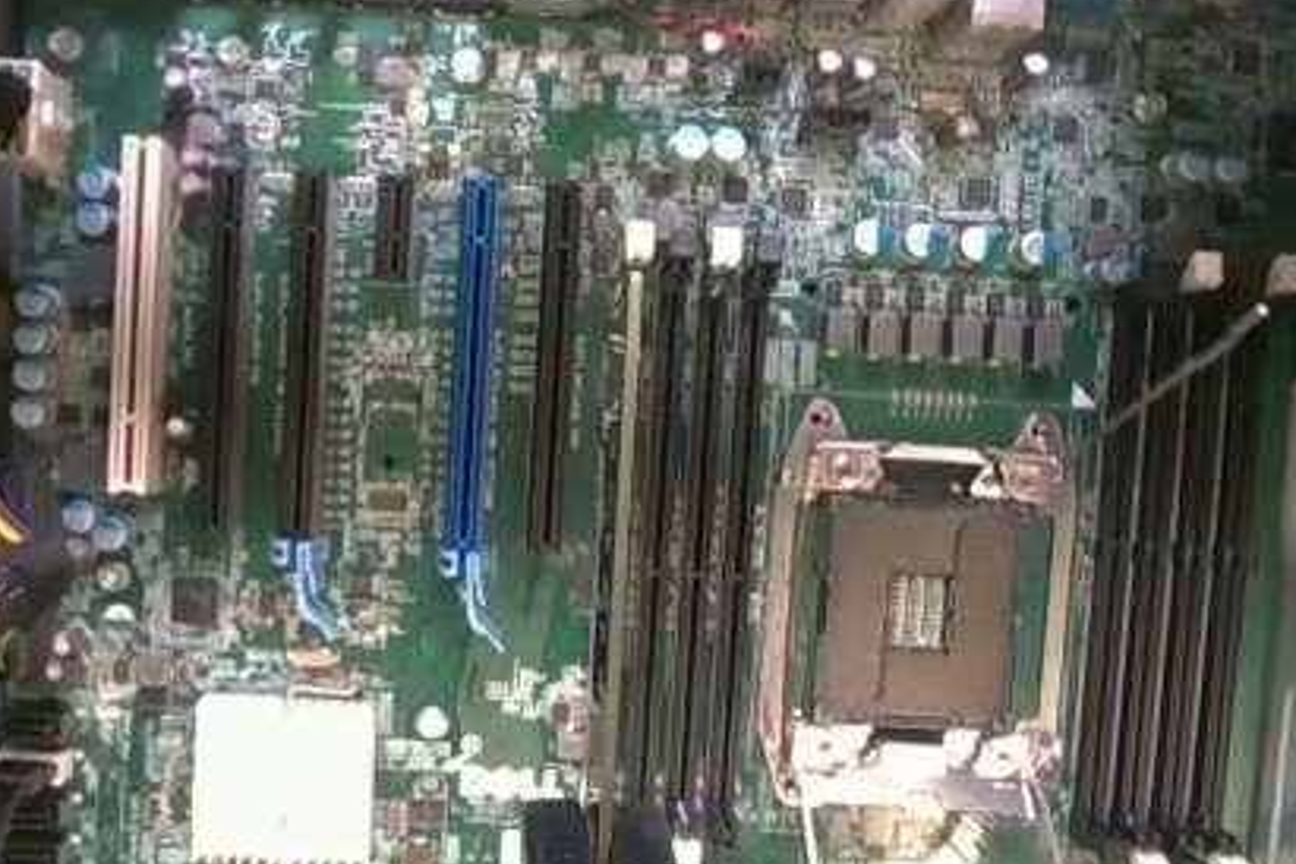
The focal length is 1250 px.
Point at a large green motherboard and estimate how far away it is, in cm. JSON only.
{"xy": [373, 622], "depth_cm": 31.1}
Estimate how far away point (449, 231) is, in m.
0.305
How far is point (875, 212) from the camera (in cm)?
30.5
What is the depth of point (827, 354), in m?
0.306
